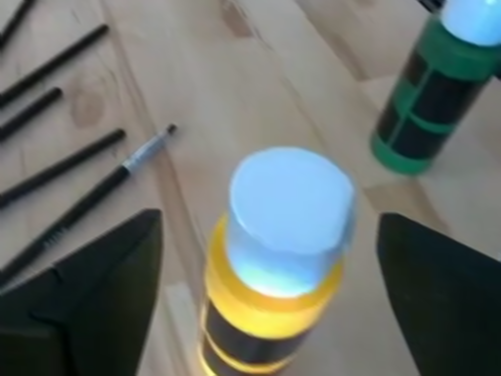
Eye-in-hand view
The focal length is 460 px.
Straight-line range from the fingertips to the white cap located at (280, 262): 1.9 centimeters.
